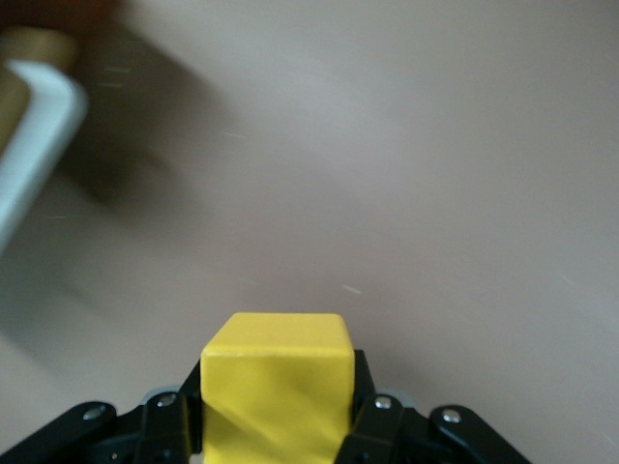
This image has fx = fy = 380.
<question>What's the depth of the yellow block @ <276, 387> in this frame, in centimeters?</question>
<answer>11.8</answer>
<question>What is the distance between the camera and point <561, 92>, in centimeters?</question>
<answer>33.1</answer>
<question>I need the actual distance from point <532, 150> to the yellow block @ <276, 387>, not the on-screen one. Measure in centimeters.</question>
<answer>32.8</answer>
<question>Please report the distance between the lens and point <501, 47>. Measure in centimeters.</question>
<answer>33.6</answer>
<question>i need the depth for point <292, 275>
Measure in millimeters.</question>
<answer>372</answer>
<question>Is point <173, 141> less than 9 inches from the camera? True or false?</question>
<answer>False.</answer>
